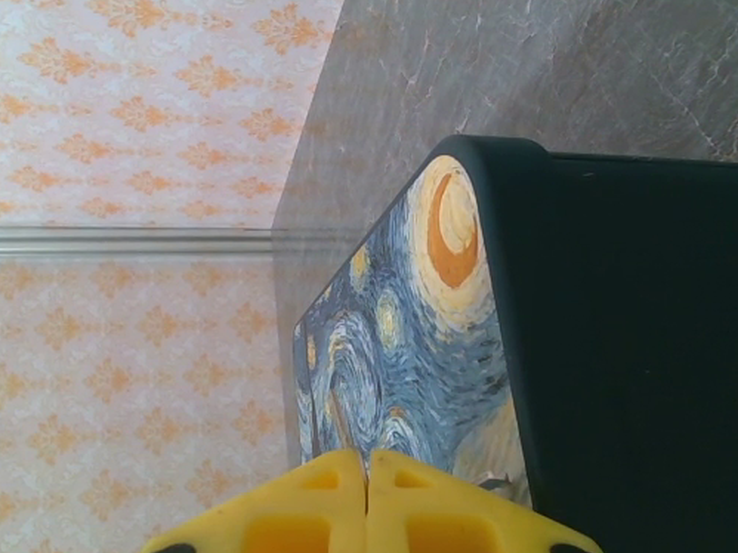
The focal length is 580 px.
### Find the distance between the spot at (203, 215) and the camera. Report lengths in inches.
31.4 inches

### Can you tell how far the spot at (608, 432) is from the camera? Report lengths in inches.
3.4 inches

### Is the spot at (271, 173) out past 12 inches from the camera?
yes

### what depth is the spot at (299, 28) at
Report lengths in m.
0.477 meters

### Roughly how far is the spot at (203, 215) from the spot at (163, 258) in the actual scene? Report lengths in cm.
9.7 centimeters

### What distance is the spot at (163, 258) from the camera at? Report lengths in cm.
83.6 centimeters

